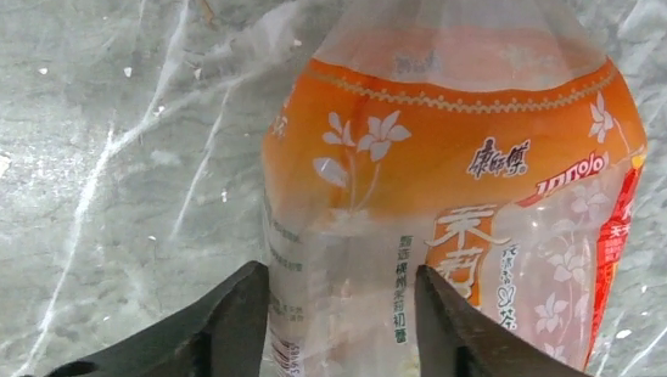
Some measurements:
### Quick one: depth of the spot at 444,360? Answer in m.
Looks like 0.095 metres.

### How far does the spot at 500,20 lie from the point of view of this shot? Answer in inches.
That's 5.2 inches.

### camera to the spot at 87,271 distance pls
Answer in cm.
I'd estimate 18.8 centimetres.

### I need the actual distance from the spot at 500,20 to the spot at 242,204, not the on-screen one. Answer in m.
Best guess: 0.106 metres.

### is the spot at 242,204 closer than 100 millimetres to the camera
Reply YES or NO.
NO.

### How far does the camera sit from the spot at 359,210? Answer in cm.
The depth is 12.2 centimetres.

